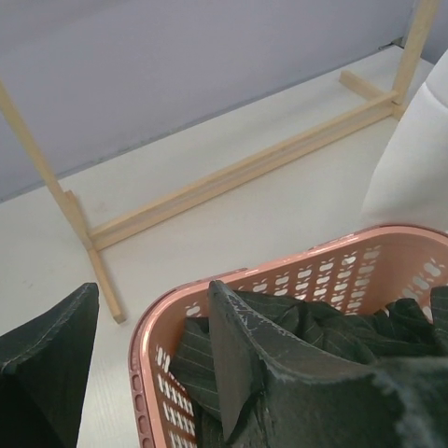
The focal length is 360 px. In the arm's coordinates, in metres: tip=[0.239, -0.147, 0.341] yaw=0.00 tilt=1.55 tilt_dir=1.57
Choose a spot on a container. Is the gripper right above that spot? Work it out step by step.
Container: at (370, 268)
Spot straight below the gripper: (204, 422)
Offset right in the picture: about 0.176 m
Offset up in the picture: about 0.123 m
Picture right, in the arm's axes = (cos(yaw), sin(yaw)) = (cos(0.00), sin(0.00)) = (1.000, 0.000)
Picture up, in the arm's axes = (-sin(yaw), cos(yaw)) = (0.000, 1.000)
Move = offset right * picture right + offset up * picture up = 0.176 * (1.000, 0.000) + 0.123 * (0.000, 1.000) = (0.176, 0.123) m
Target = tip + move = (0.239, -0.147) + (0.176, 0.123) = (0.415, -0.024) m
Distance to move = sqrt(0.176^2 + 0.123^2) = 0.215 m
Lined up (within 0.02 m)? 0.215 >= 0.02, so no
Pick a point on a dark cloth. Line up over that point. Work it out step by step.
Dark cloth: at (364, 340)
Spot straight below the gripper: (204, 422)
Offset right in the picture: about 0.151 m
Offset up in the picture: about 0.056 m
Picture right, in the arm's axes = (cos(yaw), sin(yaw)) = (cos(0.00), sin(0.00)) = (1.000, 0.000)
Picture up, in the arm's axes = (-sin(yaw), cos(yaw)) = (0.000, 1.000)
Move = offset right * picture right + offset up * picture up = 0.151 * (1.000, 0.000) + 0.056 * (0.000, 1.000) = (0.151, 0.056) m
Target = tip + move = (0.239, -0.147) + (0.151, 0.056) = (0.390, -0.091) m
Distance to move = sqrt(0.151^2 + 0.056^2) = 0.161 m
Lined up before moving (within 0.02 m)? 0.161 >= 0.02, so no
